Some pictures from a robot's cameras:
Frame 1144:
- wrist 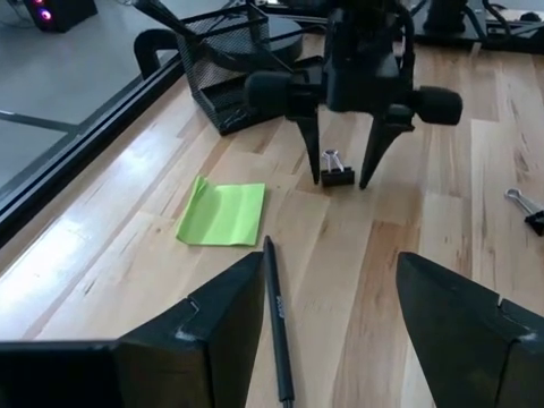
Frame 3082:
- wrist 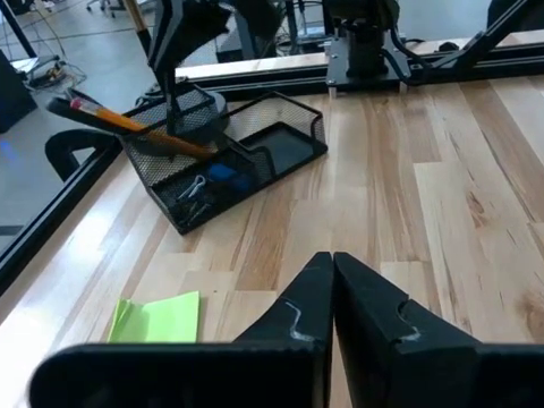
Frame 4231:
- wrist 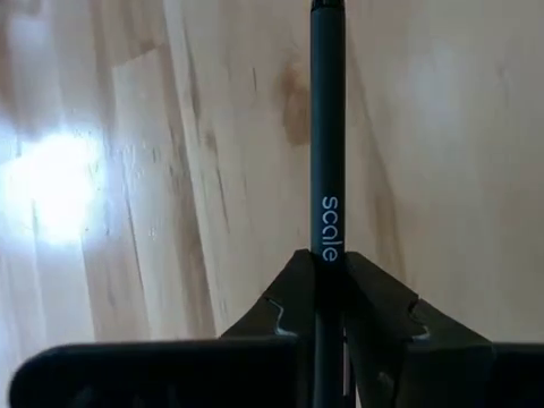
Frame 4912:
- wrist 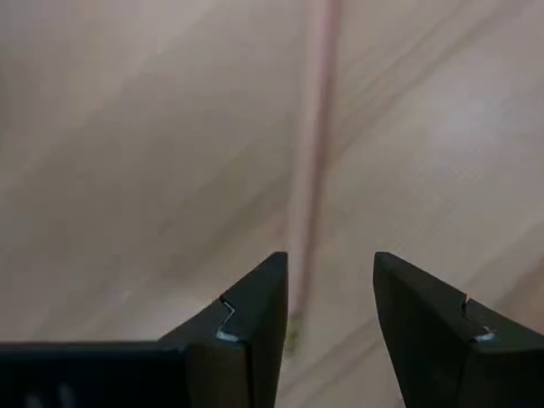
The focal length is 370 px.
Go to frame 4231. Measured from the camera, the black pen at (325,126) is 93mm away.
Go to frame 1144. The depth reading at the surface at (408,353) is 251mm.
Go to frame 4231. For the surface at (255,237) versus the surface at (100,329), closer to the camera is the surface at (255,237).
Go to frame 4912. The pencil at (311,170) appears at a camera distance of 135mm.
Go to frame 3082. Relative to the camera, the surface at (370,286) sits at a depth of 79mm.
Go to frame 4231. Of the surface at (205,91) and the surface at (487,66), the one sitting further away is the surface at (205,91).
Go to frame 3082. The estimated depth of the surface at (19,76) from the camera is 3517mm.
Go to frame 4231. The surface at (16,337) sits 274mm from the camera.
